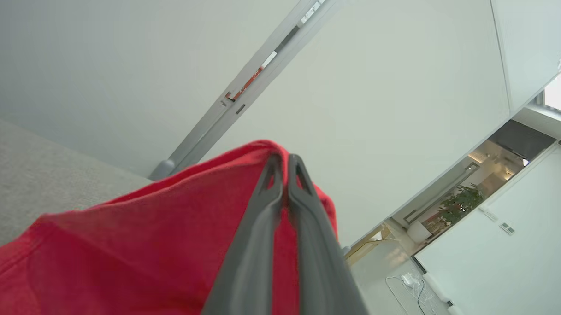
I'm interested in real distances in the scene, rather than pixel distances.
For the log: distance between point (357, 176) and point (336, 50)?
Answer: About 50.2cm, straight-line.
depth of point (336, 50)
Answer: Close to 59.6cm.
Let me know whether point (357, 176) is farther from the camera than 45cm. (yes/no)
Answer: Yes.
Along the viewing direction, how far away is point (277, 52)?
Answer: 55.8cm or so.
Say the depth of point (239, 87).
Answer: Somewhere near 57.9cm.
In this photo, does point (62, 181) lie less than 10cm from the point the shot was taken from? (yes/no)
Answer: No.
